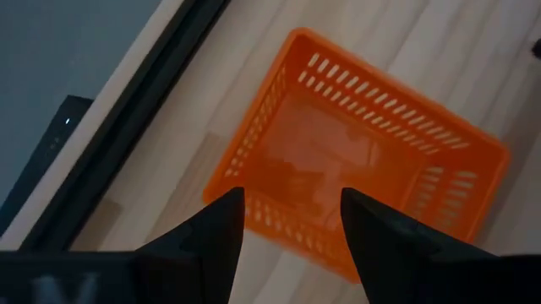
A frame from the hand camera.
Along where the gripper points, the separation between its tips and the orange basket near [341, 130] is 10.3 centimeters.
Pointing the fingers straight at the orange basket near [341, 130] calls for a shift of 4.1 centimeters right and 0.2 centimeters up.
